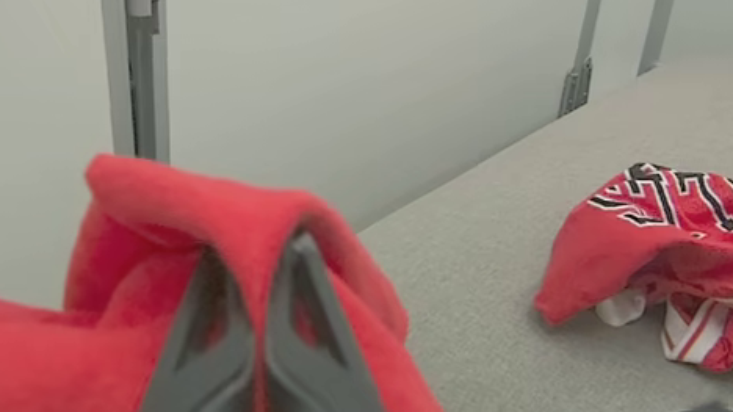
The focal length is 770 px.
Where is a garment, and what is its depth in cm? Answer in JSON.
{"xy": [691, 242], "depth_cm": 43.8}
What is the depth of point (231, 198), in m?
0.098
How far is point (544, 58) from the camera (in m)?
1.406
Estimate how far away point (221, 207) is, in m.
0.097
